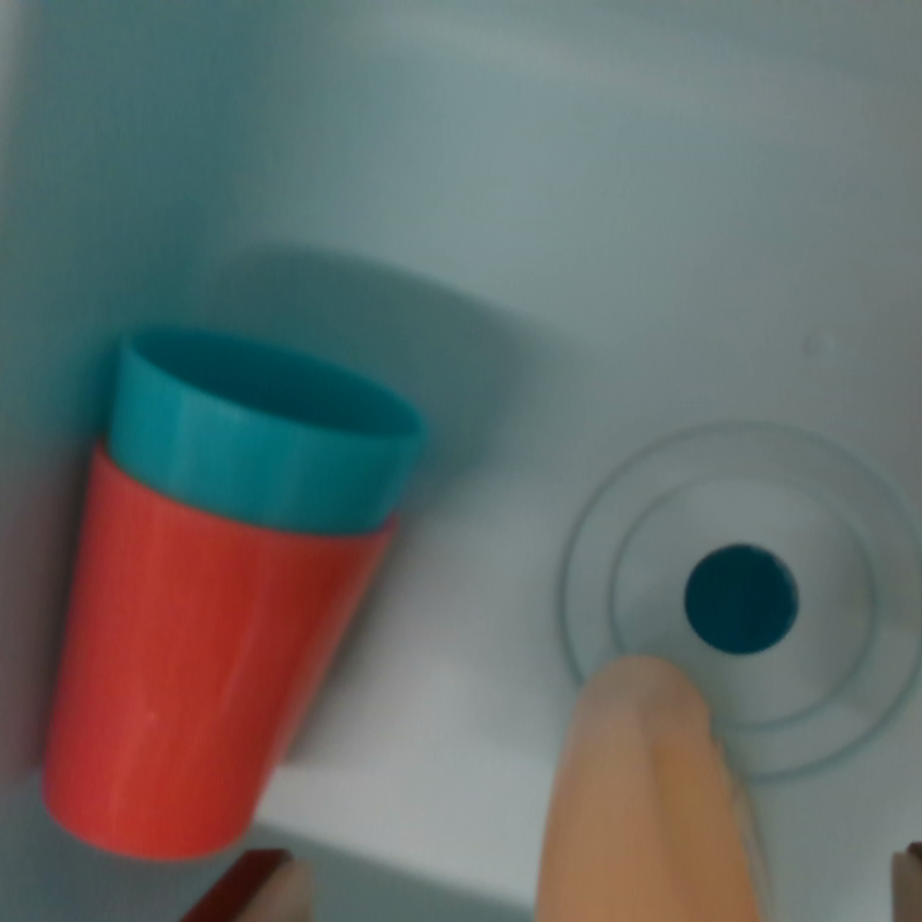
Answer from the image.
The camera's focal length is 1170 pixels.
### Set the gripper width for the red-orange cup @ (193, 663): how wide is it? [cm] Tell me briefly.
The red-orange cup @ (193, 663) is approximately 3.4 cm in width.

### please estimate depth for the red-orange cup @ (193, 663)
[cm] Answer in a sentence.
From the viewpoint of this photo, the red-orange cup @ (193, 663) is 15.7 cm away.

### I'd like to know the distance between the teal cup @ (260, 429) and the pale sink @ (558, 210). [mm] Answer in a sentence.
distance from the teal cup @ (260, 429) to the pale sink @ (558, 210) is roughly 60 mm

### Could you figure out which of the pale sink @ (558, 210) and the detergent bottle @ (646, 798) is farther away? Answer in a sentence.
Looking at the pale sink @ (558, 210) and the detergent bottle @ (646, 798), the one further back is the pale sink.

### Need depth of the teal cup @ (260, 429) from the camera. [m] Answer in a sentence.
The distance between the lens and the teal cup @ (260, 429) is 0.147 m.

